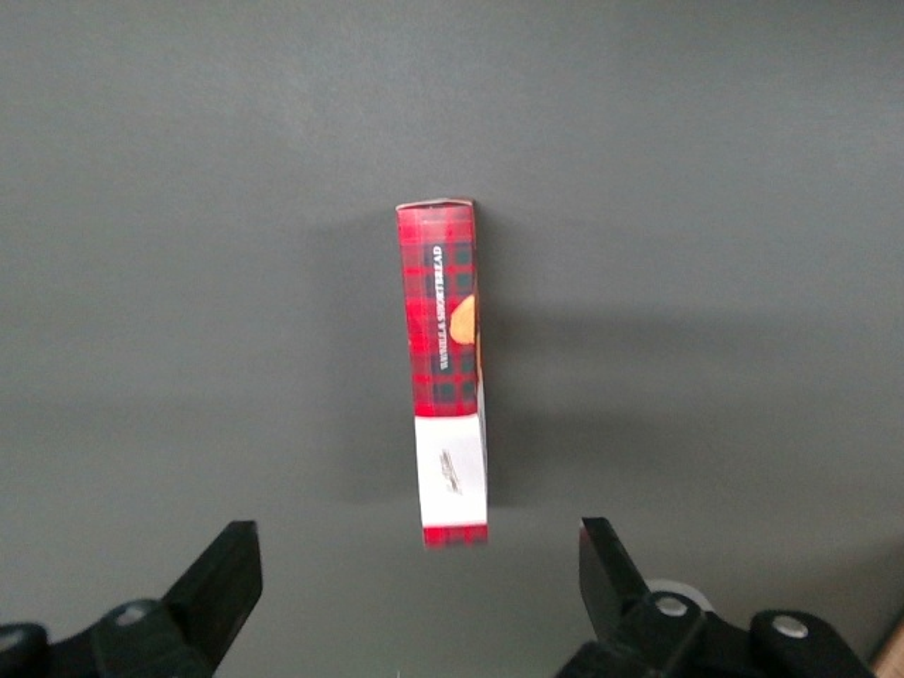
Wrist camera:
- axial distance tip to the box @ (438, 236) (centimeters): 14.5
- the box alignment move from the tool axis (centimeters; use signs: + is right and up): [0.4, 8.8]
